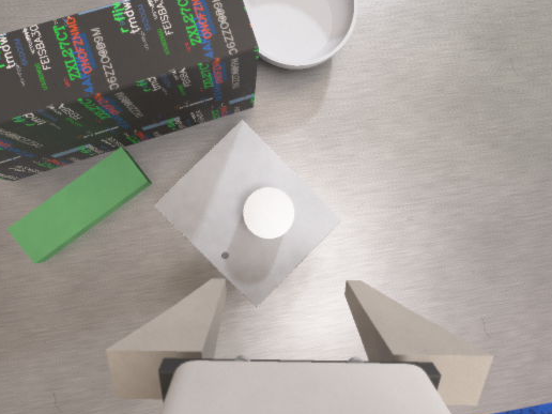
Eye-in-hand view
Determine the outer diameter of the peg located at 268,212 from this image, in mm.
around 31 millimeters

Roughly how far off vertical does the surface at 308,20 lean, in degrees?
around 90°

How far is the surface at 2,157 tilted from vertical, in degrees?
around 0°

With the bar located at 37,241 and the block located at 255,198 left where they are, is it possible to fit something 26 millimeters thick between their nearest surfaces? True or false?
false

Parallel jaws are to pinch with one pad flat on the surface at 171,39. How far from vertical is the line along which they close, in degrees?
around 0°

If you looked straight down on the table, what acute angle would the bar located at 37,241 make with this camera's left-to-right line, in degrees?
around 37°

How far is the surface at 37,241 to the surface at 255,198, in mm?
around 153 millimeters

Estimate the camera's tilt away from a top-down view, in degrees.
around 7°

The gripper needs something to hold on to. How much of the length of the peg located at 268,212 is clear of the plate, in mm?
around 15 millimeters

